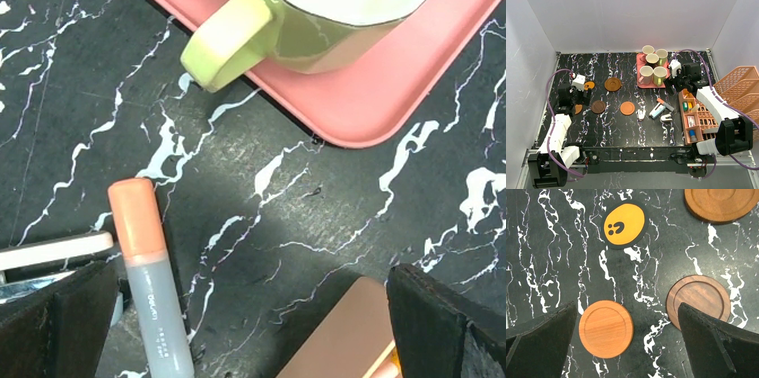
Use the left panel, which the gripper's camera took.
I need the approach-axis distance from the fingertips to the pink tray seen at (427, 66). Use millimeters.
165 mm

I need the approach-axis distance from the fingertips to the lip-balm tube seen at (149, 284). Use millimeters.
58 mm

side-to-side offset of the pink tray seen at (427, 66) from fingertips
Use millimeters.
99 mm to the right

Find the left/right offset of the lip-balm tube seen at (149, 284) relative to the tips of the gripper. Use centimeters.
6 cm to the left

